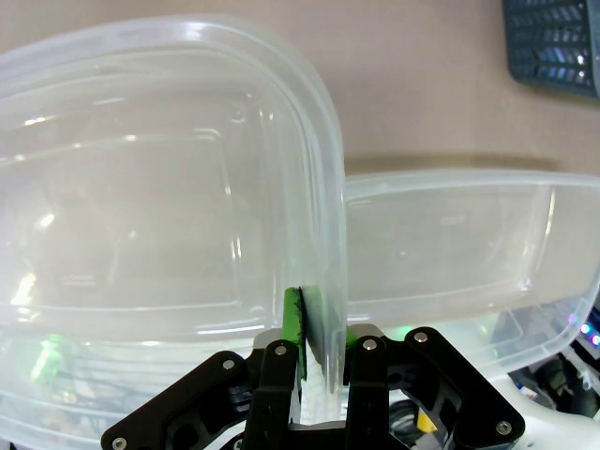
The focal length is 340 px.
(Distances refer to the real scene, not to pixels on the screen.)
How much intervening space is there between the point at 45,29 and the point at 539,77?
0.461 meters

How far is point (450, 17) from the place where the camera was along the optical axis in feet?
0.819

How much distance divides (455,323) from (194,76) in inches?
15.69

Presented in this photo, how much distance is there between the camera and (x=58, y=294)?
0.307 m

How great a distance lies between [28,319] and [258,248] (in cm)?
31.3

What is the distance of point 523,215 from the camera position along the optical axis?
341 mm

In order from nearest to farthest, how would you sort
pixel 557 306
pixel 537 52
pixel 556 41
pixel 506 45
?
pixel 556 41 → pixel 537 52 → pixel 506 45 → pixel 557 306

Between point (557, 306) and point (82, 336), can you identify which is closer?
point (82, 336)

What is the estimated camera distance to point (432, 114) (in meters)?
0.288

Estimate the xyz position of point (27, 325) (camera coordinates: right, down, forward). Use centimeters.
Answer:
(-34.5, 11.8, 32.1)

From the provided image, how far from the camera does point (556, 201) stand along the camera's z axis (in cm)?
33.9

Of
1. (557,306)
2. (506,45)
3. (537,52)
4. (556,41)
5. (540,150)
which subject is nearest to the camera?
(556,41)

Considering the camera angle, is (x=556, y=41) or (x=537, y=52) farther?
(x=537, y=52)

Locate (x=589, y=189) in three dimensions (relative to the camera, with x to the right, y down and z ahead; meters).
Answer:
(0.389, -0.057, 0.338)

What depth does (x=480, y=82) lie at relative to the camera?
0.910 feet

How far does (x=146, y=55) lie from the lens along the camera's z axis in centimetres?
23.1

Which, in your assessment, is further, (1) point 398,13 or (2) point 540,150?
(2) point 540,150

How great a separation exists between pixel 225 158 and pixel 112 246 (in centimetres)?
14.1

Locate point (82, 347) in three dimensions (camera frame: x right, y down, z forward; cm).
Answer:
(-26.4, 13.9, 33.7)

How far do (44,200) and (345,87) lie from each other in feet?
0.988

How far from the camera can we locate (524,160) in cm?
31.4

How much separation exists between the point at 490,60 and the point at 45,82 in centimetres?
41.9

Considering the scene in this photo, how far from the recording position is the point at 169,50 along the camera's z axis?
233 millimetres
